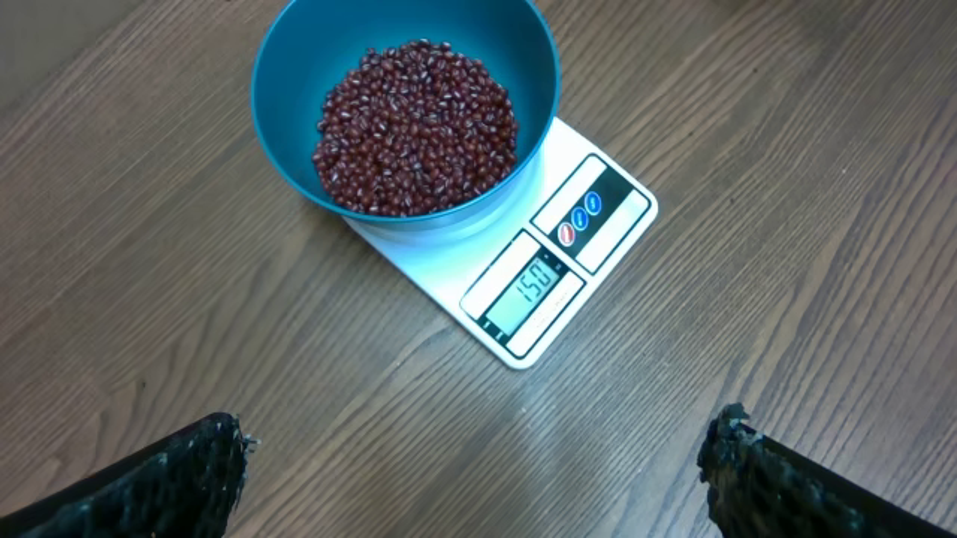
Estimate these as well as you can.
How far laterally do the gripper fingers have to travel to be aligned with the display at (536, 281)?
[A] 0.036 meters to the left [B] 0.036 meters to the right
B

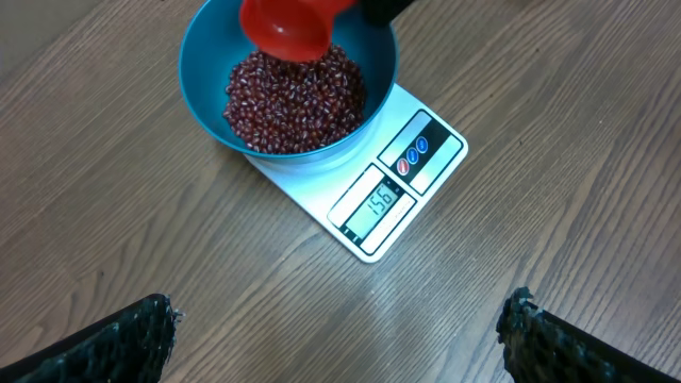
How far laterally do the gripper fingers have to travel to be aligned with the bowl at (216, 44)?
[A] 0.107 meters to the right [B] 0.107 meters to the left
B

